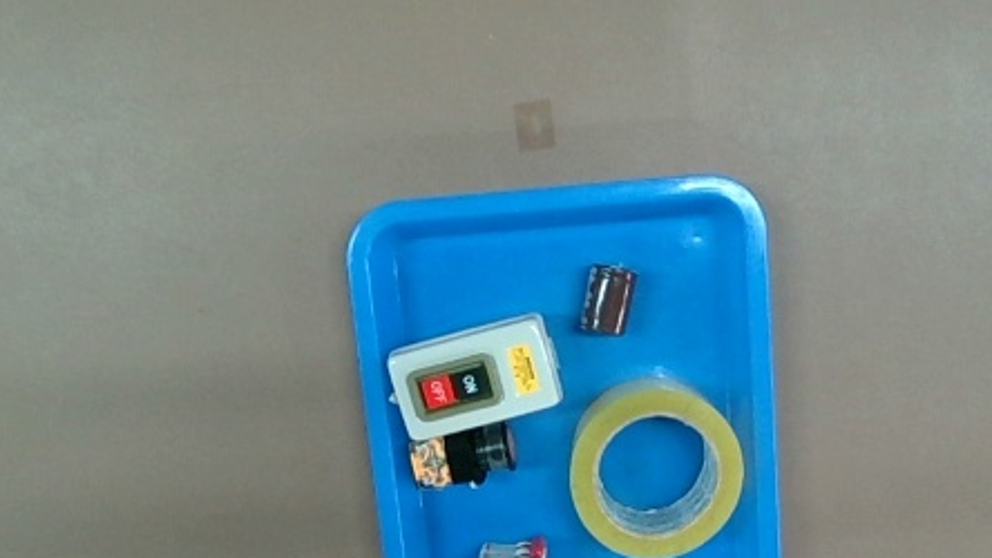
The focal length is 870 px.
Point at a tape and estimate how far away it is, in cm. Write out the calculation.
Position in the image: (657, 534)
Opposite edges: (570, 468), (742, 468)
Apparent size = 742 − 570 = 172 px
Real size ≈ 10.8 cm
Distance = focal length × real size ÷ apparent size = 870 × 10.8 ÷ 172 = 54.6 cm
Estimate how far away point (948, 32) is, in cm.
54.2
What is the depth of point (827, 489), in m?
0.60
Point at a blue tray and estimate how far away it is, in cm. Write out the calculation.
Position in the image: (441, 266)
Opposite edges: (371, 449), (774, 418)
Apparent size = √((774 − 371)² + (449 − 418)²) = 404 px
Real size ≈ 26.2 cm
Distance = focal length × real size ÷ apparent size = 870 × 26.2 ÷ 404 = 56.4 cm
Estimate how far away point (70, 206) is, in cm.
56.2
